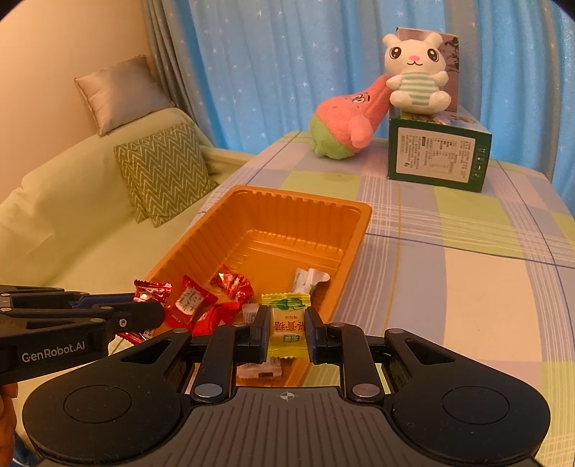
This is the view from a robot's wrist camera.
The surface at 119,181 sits 41.1 inches from the camera.
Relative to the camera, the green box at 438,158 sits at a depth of 16.8 inches.
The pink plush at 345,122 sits 20.1 inches from the camera.
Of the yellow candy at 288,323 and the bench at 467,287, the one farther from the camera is the bench.
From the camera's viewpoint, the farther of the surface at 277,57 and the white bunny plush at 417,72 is the surface at 277,57.
